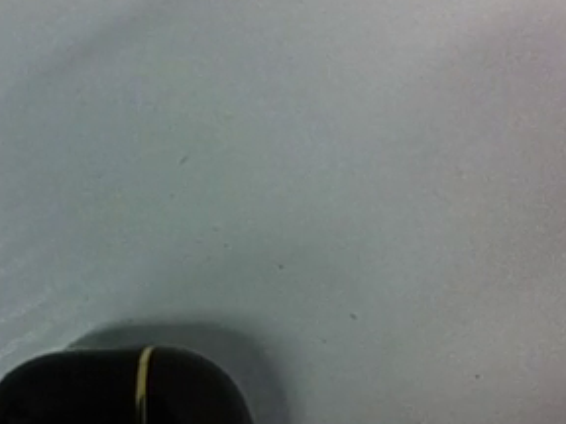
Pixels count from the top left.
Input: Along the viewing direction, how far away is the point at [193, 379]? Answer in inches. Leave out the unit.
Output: 3.7
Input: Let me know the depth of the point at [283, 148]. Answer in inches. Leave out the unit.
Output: 4.7
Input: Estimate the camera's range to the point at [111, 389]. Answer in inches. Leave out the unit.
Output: 3.5
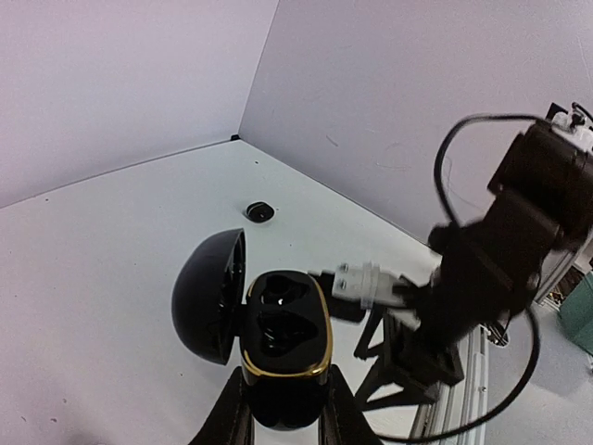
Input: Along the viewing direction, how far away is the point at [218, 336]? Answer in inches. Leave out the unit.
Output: 3.1
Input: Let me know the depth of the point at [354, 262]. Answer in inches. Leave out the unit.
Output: 23.8
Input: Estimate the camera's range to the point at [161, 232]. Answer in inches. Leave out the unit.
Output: 19.9
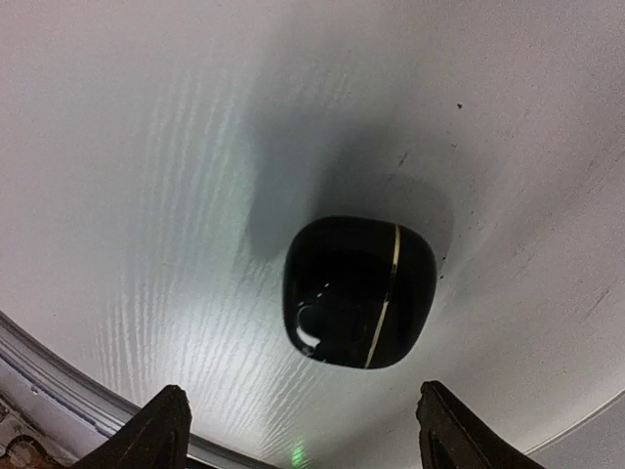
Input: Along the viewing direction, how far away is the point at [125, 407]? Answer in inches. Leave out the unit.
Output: 9.3
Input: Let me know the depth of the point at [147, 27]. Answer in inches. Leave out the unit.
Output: 3.3
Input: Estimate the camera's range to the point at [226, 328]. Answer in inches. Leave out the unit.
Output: 5.8
